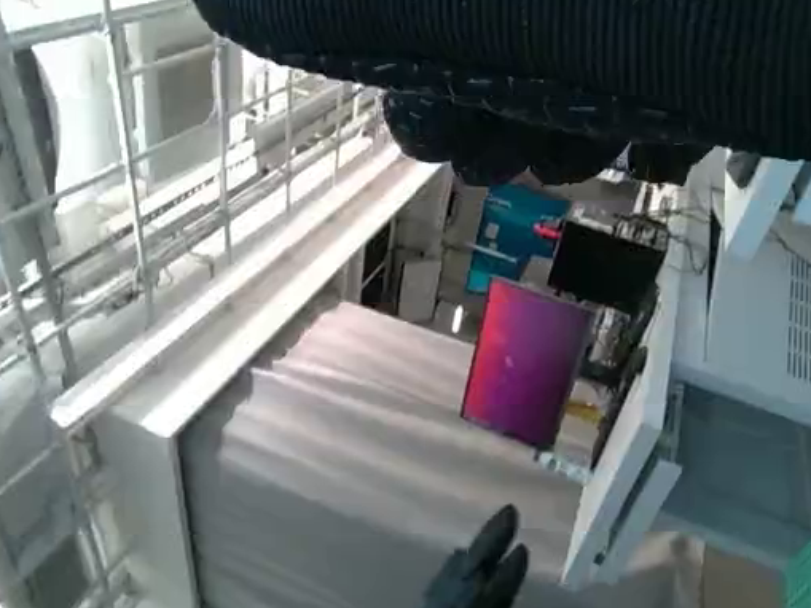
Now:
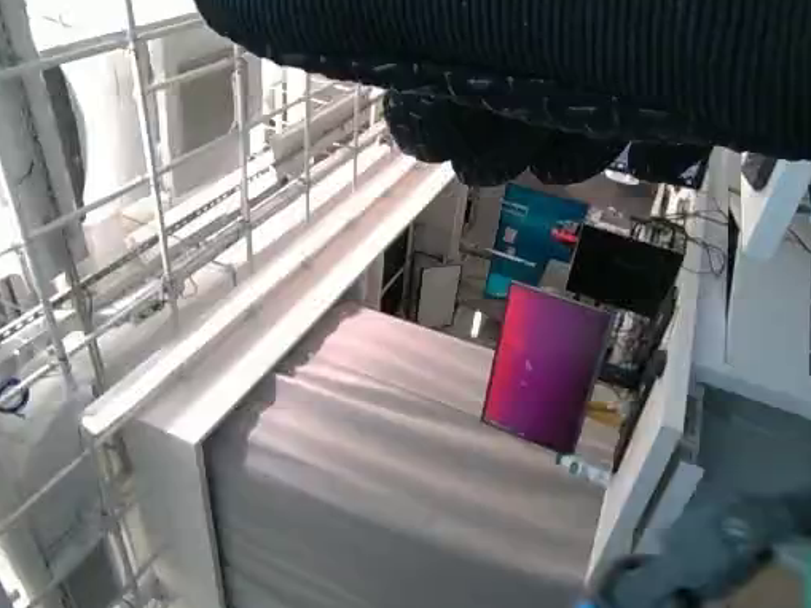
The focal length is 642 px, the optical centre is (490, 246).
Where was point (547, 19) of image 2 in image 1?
moved
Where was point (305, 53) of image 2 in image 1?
on the gripper
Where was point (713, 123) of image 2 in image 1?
on the gripper
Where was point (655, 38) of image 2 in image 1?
on the gripper
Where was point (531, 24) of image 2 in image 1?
moved
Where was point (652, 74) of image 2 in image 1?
on the gripper
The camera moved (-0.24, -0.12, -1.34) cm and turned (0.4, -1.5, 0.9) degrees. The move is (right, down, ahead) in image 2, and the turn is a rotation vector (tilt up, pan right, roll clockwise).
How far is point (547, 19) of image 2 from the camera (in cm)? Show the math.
Same point in image 1: it moved, so can't triangulate
Estimated depth ≈ 7.7 cm
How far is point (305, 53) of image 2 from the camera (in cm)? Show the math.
Same point in image 1: it moves with the camera, so can't triangulate
Estimated depth ≈ 9.0 cm
